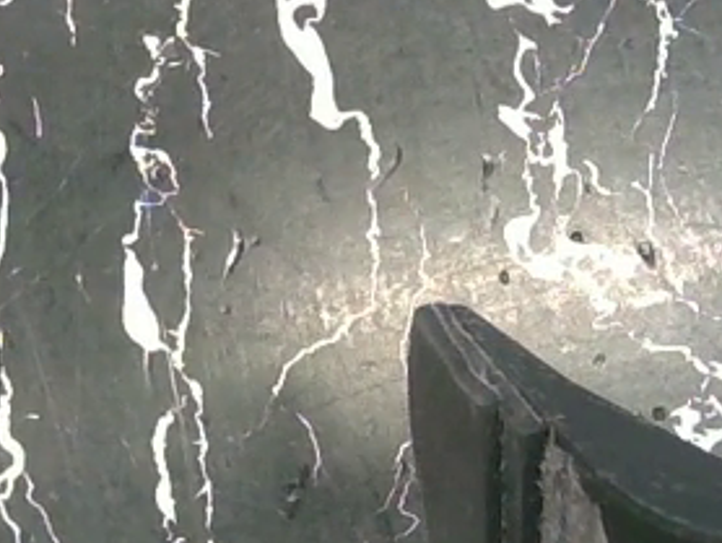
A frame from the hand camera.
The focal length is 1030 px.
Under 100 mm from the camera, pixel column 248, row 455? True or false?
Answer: False
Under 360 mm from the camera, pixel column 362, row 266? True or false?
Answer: True
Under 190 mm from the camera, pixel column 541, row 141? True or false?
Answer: False
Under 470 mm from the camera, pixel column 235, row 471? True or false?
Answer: True
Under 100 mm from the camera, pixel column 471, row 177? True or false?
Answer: False
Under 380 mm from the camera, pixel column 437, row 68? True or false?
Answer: True
